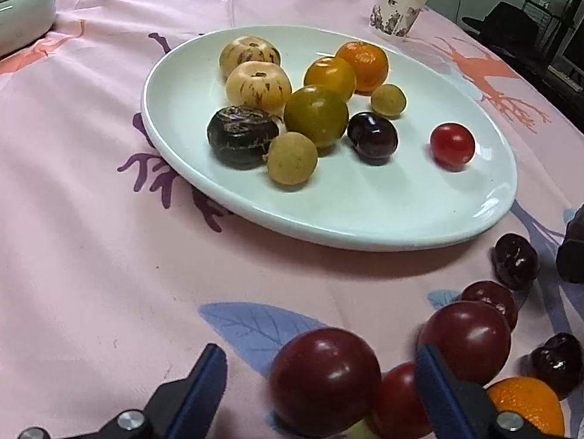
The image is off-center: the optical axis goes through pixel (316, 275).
Input: What would the coordinates of the large dark-red plum be in the camera's reference frame (x forward, y left, z up), in inches?
Output: (4.3, -0.1, -1.6)
